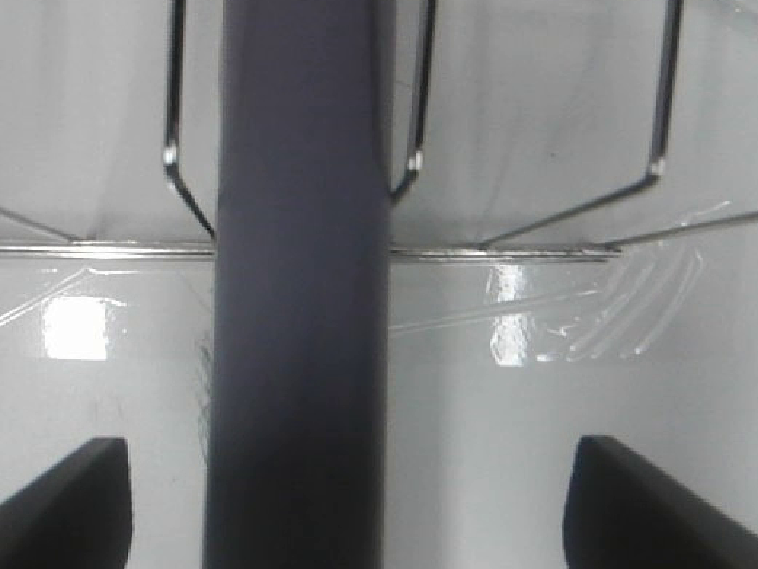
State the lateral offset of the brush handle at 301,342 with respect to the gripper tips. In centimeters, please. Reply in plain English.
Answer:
0.7 cm left, roughly.
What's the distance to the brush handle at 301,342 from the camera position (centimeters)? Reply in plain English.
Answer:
Roughly 10.3 cm.
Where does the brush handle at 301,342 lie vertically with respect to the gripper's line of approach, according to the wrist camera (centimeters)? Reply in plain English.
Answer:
Estimate: 3.0 cm up.
